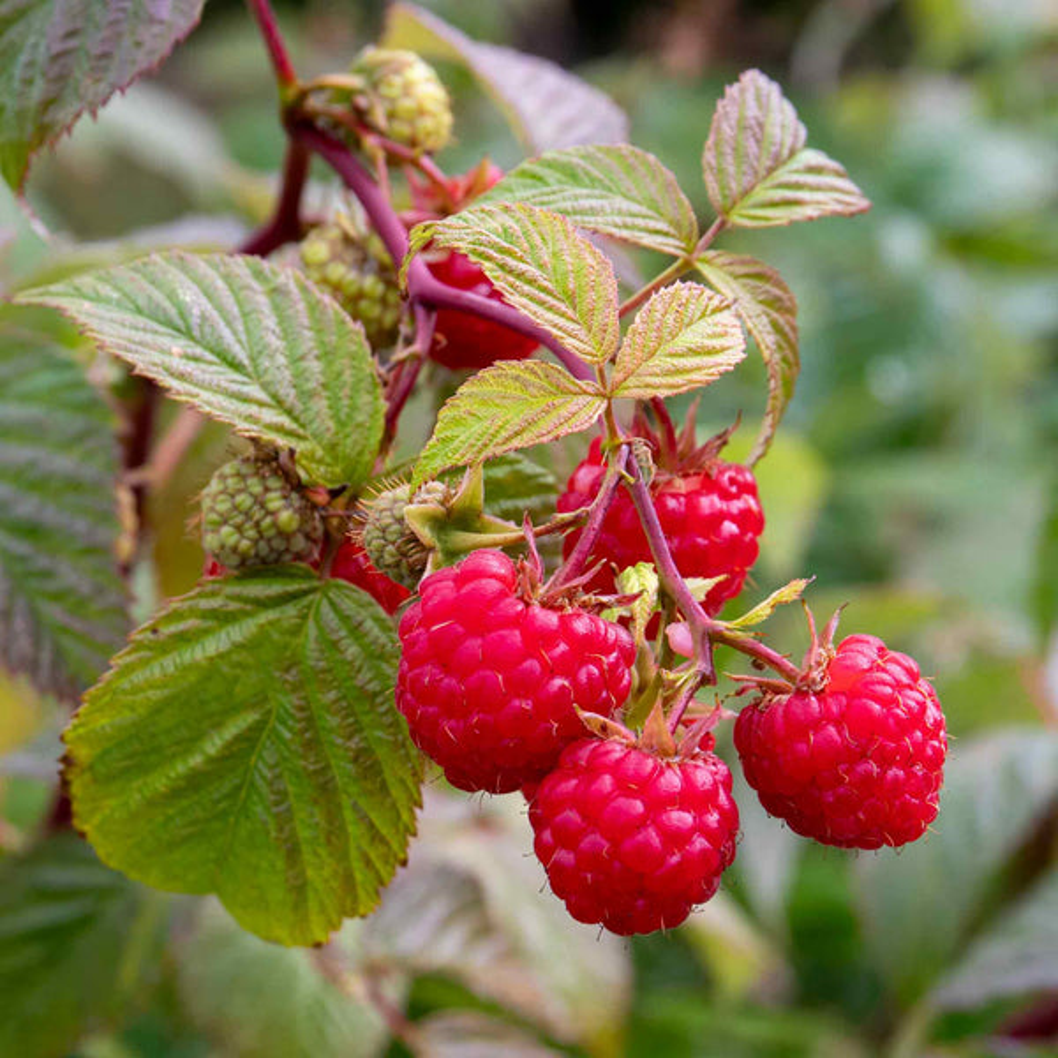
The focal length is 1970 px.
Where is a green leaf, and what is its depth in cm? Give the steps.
Pixel: (253, 753)
Endpoints: (235, 577), (277, 940)
Size in the image = sqrt((277 - 235)^2 + (940 - 577)^2) = 365 px
True size ≈ 3.4 cm
Distance = focal length * true size / size in the image = 1970 * 3.4 / 365 = 18.4 cm
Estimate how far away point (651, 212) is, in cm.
18.8
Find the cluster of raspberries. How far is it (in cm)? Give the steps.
Pixel: (640, 794)
Endpoints: (397, 693), (931, 810)
Size in the image = sqrt((931 - 397)^2 + (810 - 693)^2) = 547 px
True size ≈ 4.7 cm
Distance = focal length * true size / size in the image = 1970 * 4.7 / 547 = 16.9 cm
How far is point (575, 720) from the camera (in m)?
0.169
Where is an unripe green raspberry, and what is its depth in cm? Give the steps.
Pixel: (355, 277)
Endpoints: (321, 224), (395, 339)
Size in the image = sqrt((395 - 321)^2 + (339 - 224)^2) = 137 px
True size ≈ 1.4 cm
Distance = focal length * true size / size in the image = 1970 * 1.4 / 137 = 20.1 cm
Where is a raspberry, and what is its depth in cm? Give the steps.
Pixel: (501, 674)
Endpoints: (401, 635), (609, 715)
Size in the image = sqrt((609 - 401)^2 + (715 - 635)^2) = 223 px
True size ≈ 1.9 cm
Distance = focal length * true size / size in the image = 1970 * 1.9 / 223 = 16.8 cm
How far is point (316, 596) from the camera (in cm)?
18.3
